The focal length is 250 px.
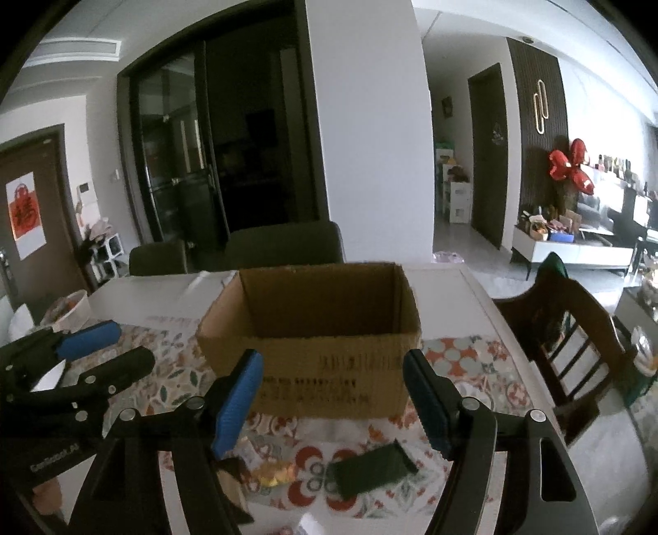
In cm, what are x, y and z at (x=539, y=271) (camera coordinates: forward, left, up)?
(47.3, -51.0, 2.9)

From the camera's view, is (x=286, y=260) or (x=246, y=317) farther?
(x=286, y=260)

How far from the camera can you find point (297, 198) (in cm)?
150.8

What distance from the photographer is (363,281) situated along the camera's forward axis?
0.346 metres

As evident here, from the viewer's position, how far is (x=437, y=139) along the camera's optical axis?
3.466 metres

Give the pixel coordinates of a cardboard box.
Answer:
[313, 338]

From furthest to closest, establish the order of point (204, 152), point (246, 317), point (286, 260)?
point (204, 152), point (286, 260), point (246, 317)

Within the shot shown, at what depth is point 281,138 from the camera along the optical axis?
1.348 meters

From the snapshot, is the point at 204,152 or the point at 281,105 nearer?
the point at 281,105

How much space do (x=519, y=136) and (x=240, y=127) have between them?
2315 mm

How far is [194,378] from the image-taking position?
1.207 ft

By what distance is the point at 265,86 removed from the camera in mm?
1175

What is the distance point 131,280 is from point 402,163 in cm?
140.2

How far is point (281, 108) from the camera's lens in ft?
4.104

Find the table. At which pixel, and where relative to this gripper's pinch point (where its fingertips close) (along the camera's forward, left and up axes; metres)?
(452, 284), offset (0.414, -0.276, 0.034)

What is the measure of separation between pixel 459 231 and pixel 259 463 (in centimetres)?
333.4

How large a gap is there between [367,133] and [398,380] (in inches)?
49.36

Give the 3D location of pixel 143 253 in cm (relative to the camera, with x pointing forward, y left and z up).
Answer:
(81.0, 76.6, 12.0)

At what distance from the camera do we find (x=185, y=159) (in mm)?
1378
